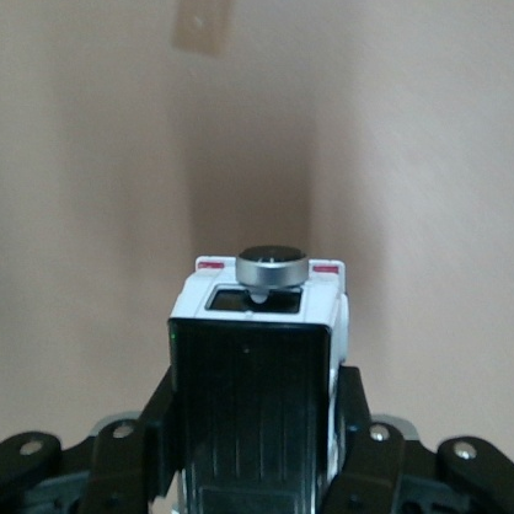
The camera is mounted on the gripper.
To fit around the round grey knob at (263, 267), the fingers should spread 2 cm.
